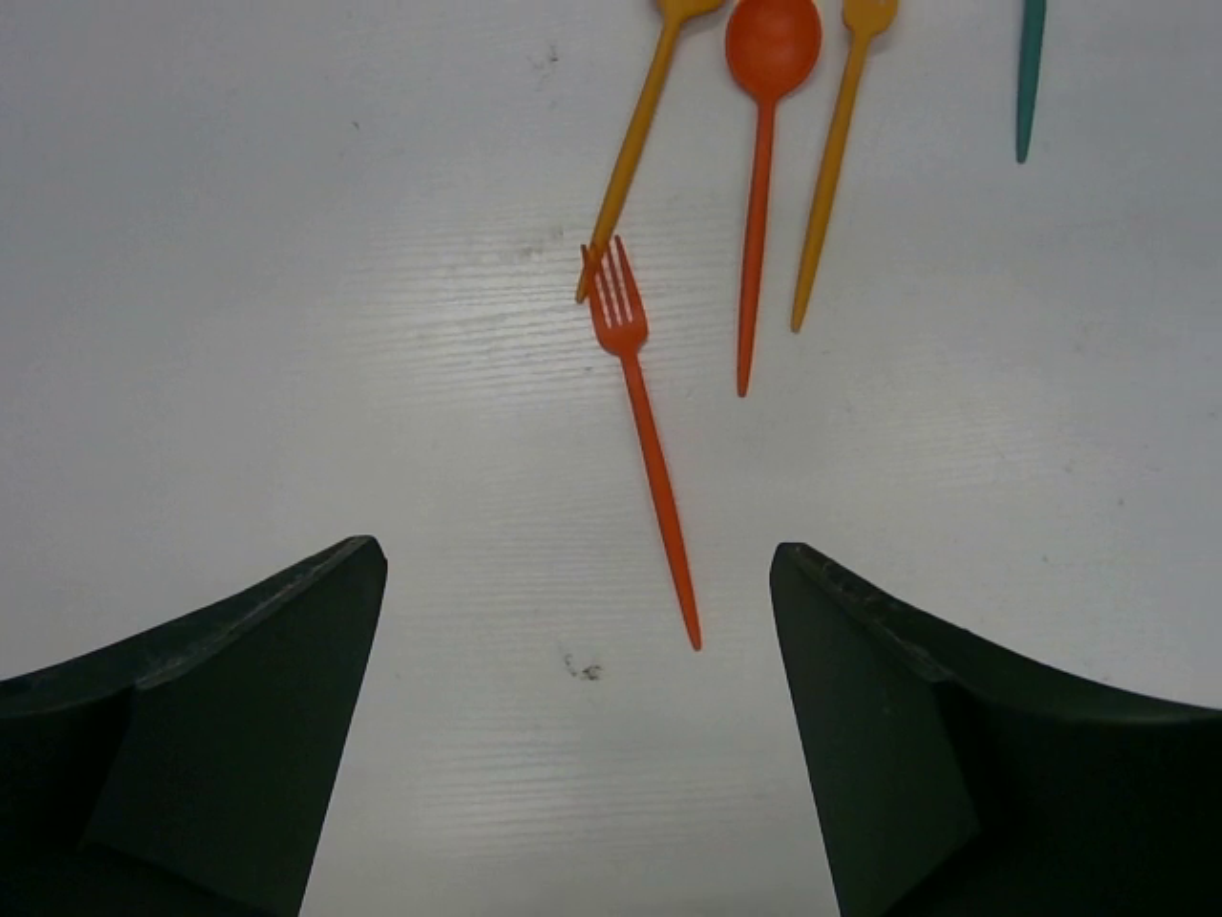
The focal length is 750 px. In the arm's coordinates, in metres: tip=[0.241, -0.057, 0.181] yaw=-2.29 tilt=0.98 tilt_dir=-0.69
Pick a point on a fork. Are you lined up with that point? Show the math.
Fork: at (646, 440)
Going straight down, the gripper lands at: (610, 549)
Gap right in the picture ~ 0.015 m
Gap up in the picture ~ 0.046 m
Picture right, in the arm's axes = (cos(yaw), sin(yaw)) = (cos(-2.29), sin(-2.29)) = (-0.659, -0.752)
Picture up, in the arm's axes = (-sin(yaw), cos(yaw)) = (0.752, -0.659)
Move = gap right * picture right + gap up * picture up = 0.015 * (-0.659, -0.752) + 0.046 * (0.752, -0.659) = (0.025, -0.042) m
Goal = tip + move = (0.241, -0.057) + (0.025, -0.042) = (0.266, -0.099) m
Length of the move = sqrt(0.025**2 + (-0.042)**2) = 0.049 m
Lined up (within 0.02 m)? 0.049 >= 0.02, so no
